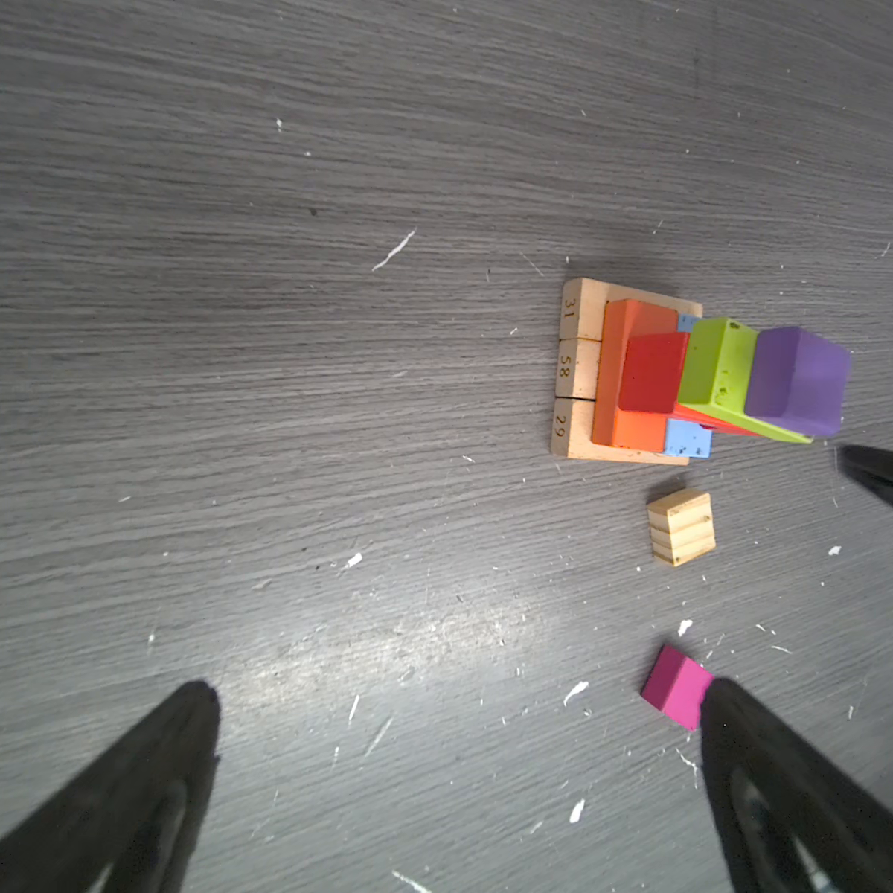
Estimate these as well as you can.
Towing the lime-green block at (720, 342) and the end block at (676, 686) away from the lens together, is the lime-green block at (720, 342) the trailing one? Return JSON. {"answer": "yes"}
Which way should the wrist camera pan, right or left, to push the end block at (676, 686) out of the image soonest? Return JSON. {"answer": "left"}
If the lime-green block at (720, 342) were slid right in the camera's view with the gripper held still, would the two get closer? Return JSON. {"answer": "no"}
If the image were wrongly displayed as its mirror image, which way would one look from the purple cube at (800, 364) to find the orange block at (626, 429), left or right? Return JSON. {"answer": "right"}
With focus locked on the end block at (676, 686), does the lime-green block at (720, 342) sit behind the focus or in front of the focus? Return JSON. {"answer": "in front of the focus"}
In a top-to-bottom list of what's in the photo, would the orange block at (626, 429) be placed after the end block at (676, 686)? Return JSON. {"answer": "no"}
